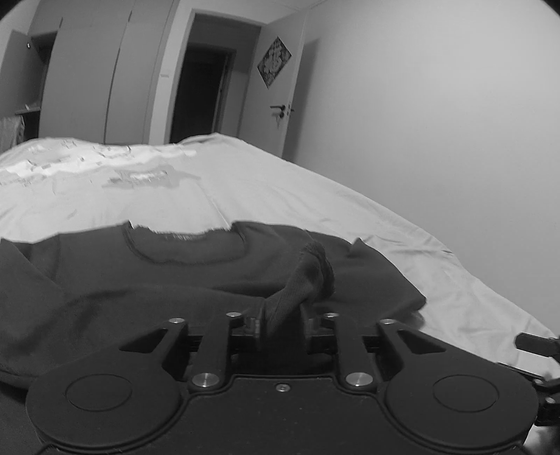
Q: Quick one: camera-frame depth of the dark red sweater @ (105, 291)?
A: 16.5 cm
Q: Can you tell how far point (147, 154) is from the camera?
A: 90.8 cm
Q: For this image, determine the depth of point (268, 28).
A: 211.9 cm
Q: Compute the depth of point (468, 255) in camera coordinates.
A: 122.0 cm
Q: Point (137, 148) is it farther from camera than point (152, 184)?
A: yes
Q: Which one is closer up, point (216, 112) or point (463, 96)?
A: point (463, 96)
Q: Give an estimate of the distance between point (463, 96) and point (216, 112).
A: 377.0 cm
